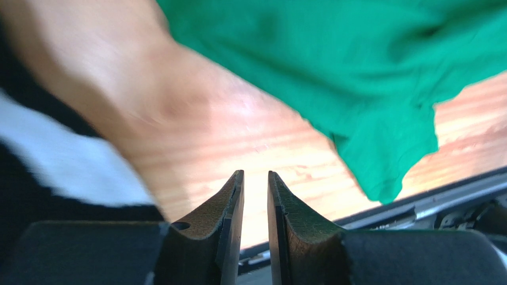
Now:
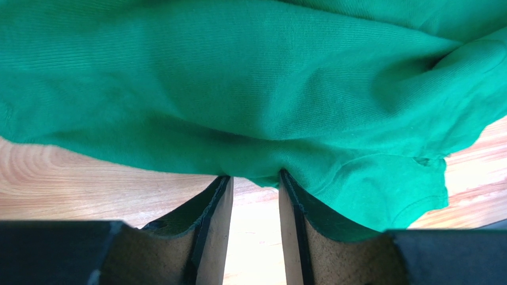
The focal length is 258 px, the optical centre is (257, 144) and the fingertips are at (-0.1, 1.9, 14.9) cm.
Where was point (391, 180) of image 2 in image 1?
[396, 124]
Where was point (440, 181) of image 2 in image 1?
[431, 128]
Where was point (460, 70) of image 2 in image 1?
[443, 40]
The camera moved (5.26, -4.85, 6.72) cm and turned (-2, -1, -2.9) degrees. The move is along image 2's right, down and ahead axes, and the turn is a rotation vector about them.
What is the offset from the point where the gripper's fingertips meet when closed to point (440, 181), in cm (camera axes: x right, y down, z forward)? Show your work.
In image 1: (431, 128)
Lens distortion: small
Without the rotation = (431, 128) rotated by (2, 1, 2.9) degrees = (439, 128)
Shift in y = 128 - 181 = -53 px
Pixels from centre = 128 - 144 = -16 px
Depth = (focal length × move down - pixels from centre × move ahead) / shift = (258 × (-4.85) - (-16) × 6.72) / (-53) = (-1251.3 - (-107.52)) / (-53) = -1143.78 / (-53) = 21.6 cm
Right of the camera ≈ 15.6 cm
Down from the camera ≈ 3.1 cm
Offset = (right, down, depth) - fingertips = (15.6, 3.1, 21.6) - (-0.1, 1.9, 14.9) = (15.7, 1.2, 6.7) cm
Between the fingers? no
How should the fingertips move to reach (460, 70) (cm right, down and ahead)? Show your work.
In image 1: (443, 40)
Lens distortion: small
Without the rotation = (443, 40) rotated by (2, 1, 2.9) degrees = (458, 38)
Shift in y = 38 - 70 = -32 px
Pixels from centre = 38 - 144 = -106 px
Depth = (focal length × move down - pixels from centre × move ahead) / shift = (258 × (-4.85) - (-106) × 6.72) / (-32) = (-1251.3 - (-712.32)) / (-32) = -538.98 / (-32) = 16.8 cm
Right of the camera ≈ 13.4 cm
Down from the camera ≈ -4.9 cm
Offset = (right, down, depth) - fingertips = (13.4, -4.9, 16.8) - (-0.1, 1.9, 14.9) = (13.5, -6.8, 1.9) cm
Between the fingers? no
